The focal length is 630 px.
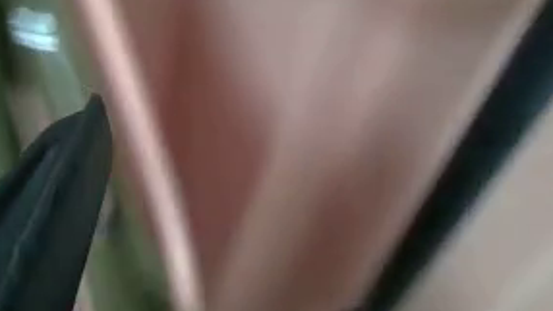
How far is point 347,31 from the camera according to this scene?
0.55 metres

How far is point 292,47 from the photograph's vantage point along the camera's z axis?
56.1 cm

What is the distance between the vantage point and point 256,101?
0.62 meters

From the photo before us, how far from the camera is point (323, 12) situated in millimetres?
528

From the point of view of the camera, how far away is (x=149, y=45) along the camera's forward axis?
561mm

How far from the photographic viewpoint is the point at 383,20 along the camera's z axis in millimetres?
536

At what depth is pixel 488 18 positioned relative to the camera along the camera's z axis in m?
0.54

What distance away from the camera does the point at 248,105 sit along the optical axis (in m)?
0.62
